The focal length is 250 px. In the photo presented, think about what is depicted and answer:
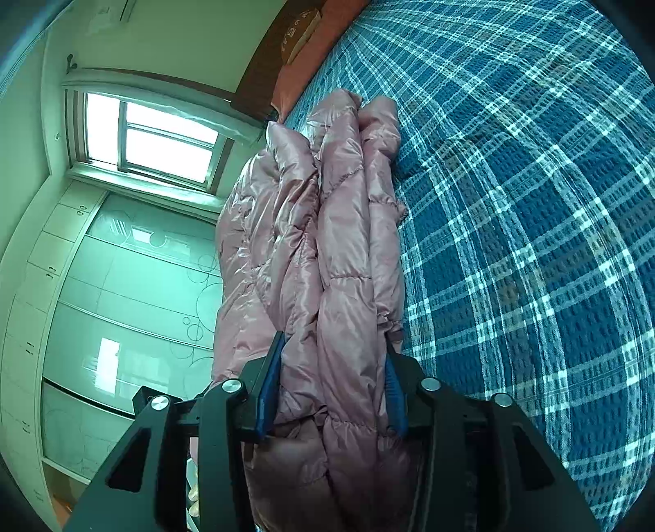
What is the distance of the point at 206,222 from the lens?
2.437 m

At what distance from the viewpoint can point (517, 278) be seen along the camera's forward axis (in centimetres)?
8.7

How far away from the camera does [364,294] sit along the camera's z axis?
0.105 meters

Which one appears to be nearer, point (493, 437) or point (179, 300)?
point (493, 437)

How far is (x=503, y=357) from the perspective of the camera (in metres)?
0.083

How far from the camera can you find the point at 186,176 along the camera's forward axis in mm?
2135

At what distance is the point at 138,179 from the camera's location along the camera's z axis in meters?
1.821

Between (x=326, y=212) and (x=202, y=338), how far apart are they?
2.154 metres

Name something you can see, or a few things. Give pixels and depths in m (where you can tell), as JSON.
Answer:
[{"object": "plaid cover", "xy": [532, 246], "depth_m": 0.082}, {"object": "window", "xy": [164, 139]}, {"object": "jacket", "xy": [340, 229], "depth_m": 0.121}]

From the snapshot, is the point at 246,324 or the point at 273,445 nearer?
the point at 273,445

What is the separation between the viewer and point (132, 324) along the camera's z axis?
5.091 feet

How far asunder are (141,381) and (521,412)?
2221 mm

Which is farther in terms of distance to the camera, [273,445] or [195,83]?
[195,83]

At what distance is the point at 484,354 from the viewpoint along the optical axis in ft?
0.303

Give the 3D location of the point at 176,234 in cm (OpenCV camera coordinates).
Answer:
(-157.1, -42.2, 217.0)

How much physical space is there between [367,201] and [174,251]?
249.7 cm

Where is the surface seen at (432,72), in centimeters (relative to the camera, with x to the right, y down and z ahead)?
(10.1, -20.3, 17.1)

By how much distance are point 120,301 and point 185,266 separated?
742mm
